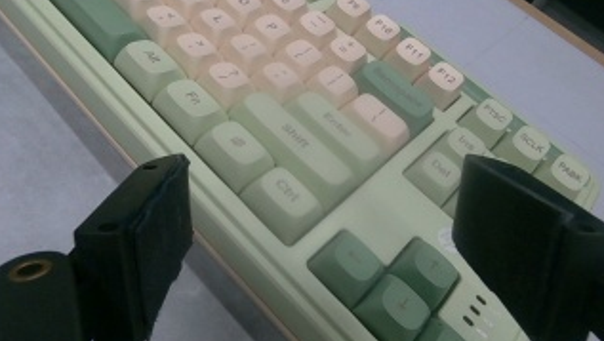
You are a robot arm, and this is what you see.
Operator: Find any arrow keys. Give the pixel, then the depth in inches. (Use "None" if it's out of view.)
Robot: <406, 296>, 5 inches
